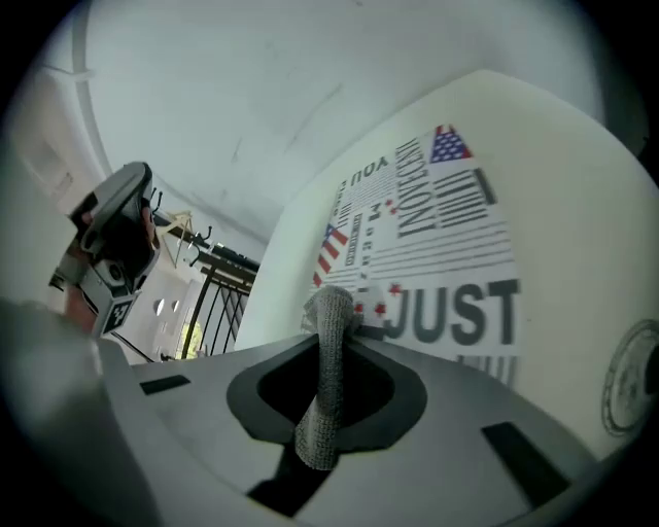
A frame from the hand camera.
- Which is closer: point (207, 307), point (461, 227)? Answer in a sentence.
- Of point (207, 307) and point (461, 227), nearest the camera position is point (461, 227).
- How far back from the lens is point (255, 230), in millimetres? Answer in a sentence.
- From where the picture was taken, point (255, 230) is about 831 millimetres away.
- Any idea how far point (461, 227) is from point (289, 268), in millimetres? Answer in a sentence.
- Taking depth into account, point (461, 227) and point (289, 268) are 310 millimetres apart.
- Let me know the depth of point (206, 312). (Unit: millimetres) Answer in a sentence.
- Looking through the camera, point (206, 312) is about 1773 millimetres away.
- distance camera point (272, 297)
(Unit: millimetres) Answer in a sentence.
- Seen from the camera, point (272, 297) lies at a depth of 341 millimetres.
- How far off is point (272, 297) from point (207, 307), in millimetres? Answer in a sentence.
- Measured in 3D, the distance from point (207, 307) to point (272, 297) is 2252 millimetres.
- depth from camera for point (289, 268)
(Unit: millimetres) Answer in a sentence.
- From where the picture was taken, point (289, 268) is about 334 millimetres away.
